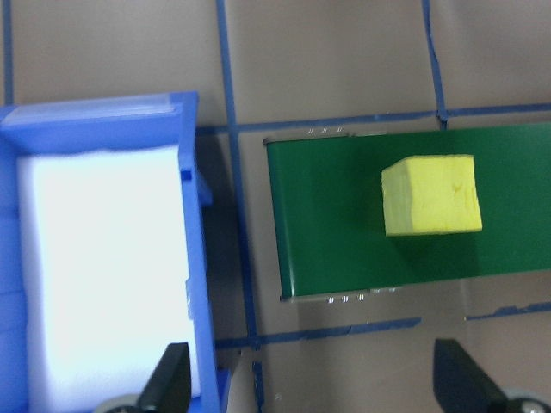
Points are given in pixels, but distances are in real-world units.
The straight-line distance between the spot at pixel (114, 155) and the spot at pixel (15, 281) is fifteen centimetres.
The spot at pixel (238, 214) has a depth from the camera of forty-four centimetres.
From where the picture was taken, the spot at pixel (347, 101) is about forty-six centimetres away.
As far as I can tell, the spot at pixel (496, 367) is forty-four centimetres from the camera.
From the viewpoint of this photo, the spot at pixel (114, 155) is forty centimetres away.
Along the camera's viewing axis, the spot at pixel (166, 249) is forty centimetres out.
